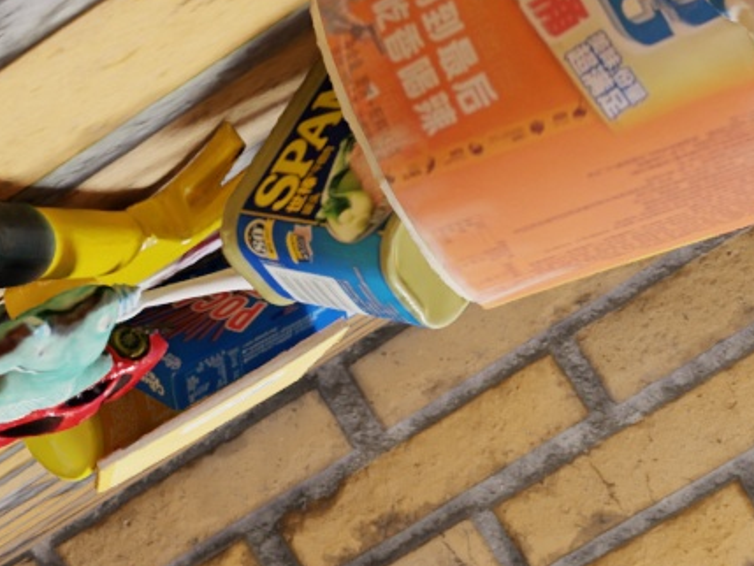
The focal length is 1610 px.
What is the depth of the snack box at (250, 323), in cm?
90.5
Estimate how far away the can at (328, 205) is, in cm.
59.1
